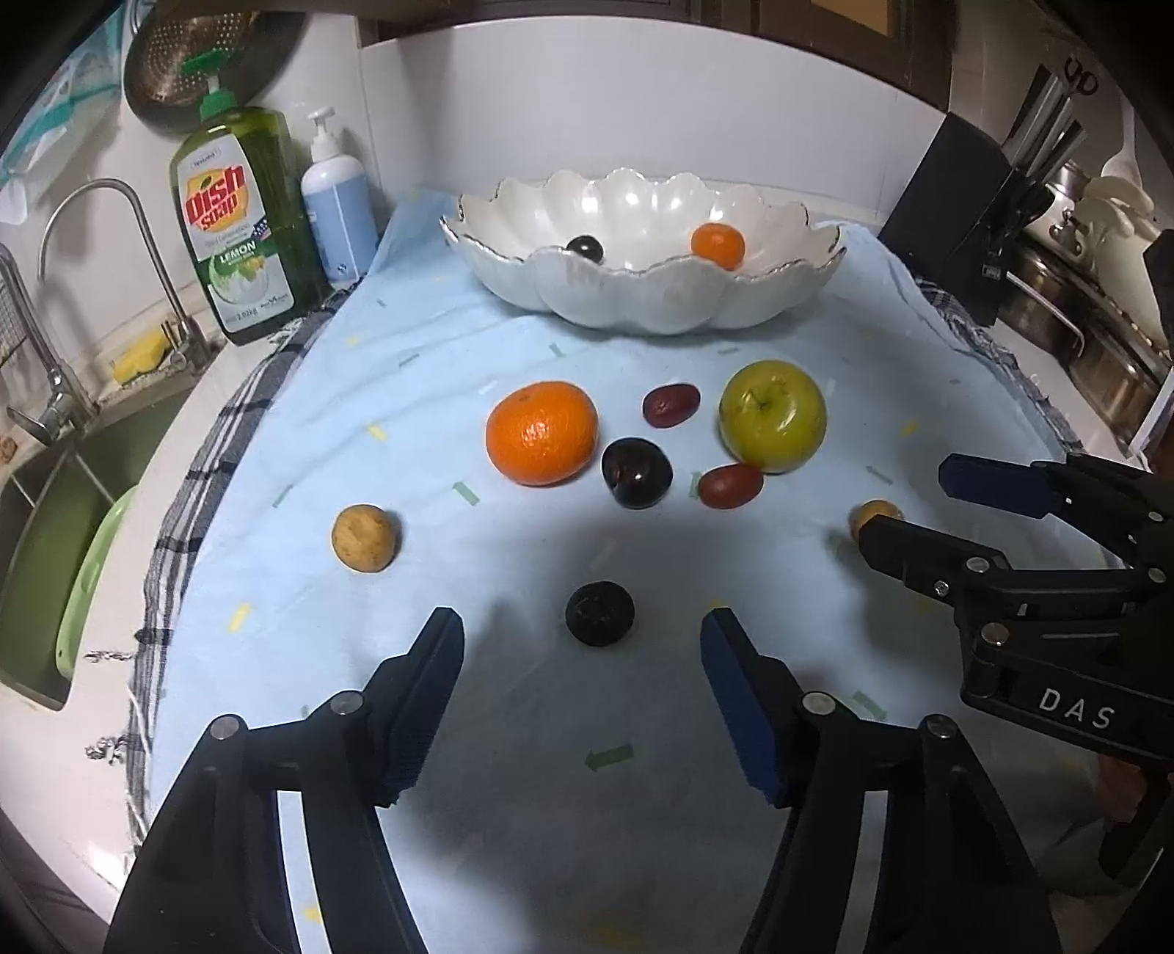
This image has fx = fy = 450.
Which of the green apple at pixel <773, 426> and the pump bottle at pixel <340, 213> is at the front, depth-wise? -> Going with the green apple.
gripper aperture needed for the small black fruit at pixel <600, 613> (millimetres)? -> I'd put it at 23 mm.
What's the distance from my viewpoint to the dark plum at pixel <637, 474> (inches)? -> Its depth is about 6.6 in.
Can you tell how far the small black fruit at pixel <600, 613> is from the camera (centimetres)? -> Somewhere near 14.0 cm.
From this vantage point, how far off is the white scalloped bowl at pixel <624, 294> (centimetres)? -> Approximately 20.6 cm.
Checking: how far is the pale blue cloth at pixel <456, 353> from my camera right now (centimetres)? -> 25.1 cm from the camera.
